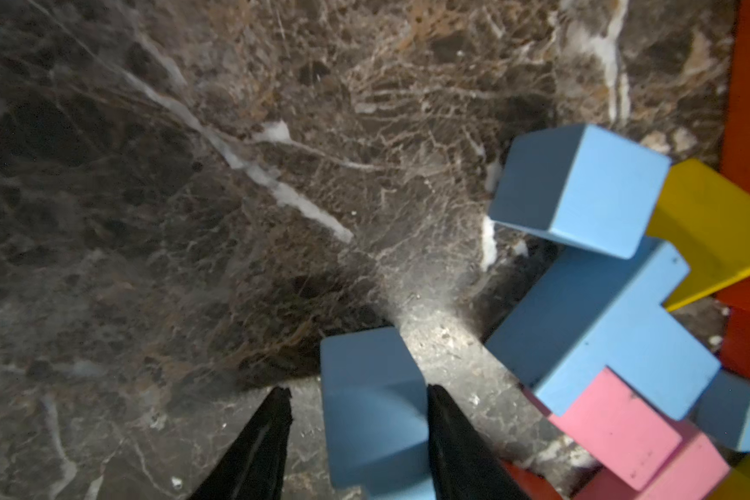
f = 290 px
[INFO] TCP lateral offset to the blue cube (mm): right by 5
